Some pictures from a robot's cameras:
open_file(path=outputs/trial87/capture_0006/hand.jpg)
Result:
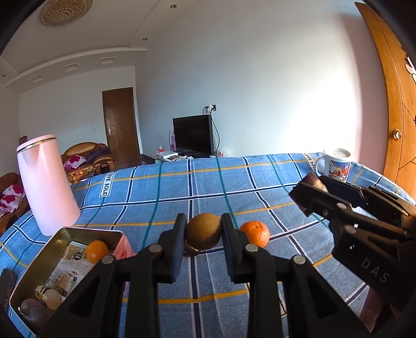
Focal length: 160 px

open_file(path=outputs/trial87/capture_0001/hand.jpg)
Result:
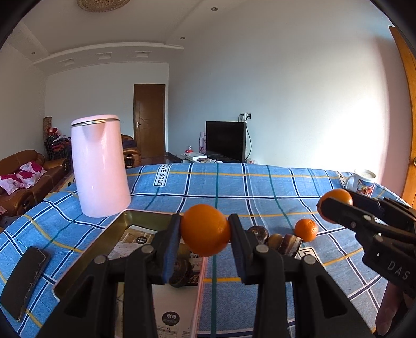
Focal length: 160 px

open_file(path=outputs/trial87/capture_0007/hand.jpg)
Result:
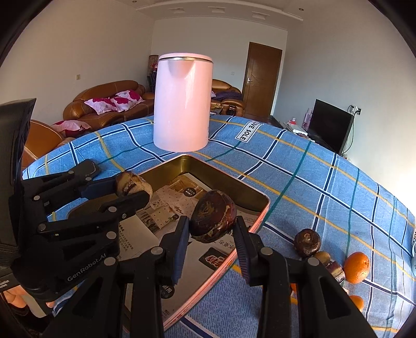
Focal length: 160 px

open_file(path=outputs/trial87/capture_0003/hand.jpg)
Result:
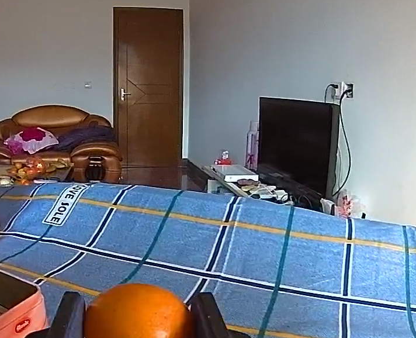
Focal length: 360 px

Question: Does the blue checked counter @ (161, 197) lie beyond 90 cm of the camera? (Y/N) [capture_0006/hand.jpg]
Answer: N

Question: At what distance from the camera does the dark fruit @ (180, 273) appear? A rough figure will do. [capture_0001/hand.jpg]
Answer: 16 cm

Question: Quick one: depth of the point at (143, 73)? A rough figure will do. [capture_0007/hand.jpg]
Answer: 319 cm

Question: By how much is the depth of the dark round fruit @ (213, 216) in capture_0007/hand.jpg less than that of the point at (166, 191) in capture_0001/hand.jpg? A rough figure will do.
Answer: 30 cm

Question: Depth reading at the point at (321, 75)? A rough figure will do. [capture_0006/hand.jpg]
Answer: 72 cm

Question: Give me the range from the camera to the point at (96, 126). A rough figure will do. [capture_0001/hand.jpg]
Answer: 25 cm

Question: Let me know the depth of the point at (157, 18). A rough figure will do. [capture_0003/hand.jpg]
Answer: 428 cm

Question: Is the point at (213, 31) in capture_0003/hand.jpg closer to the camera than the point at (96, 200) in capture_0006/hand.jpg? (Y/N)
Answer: N

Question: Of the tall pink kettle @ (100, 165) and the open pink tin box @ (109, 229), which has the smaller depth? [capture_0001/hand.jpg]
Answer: the open pink tin box

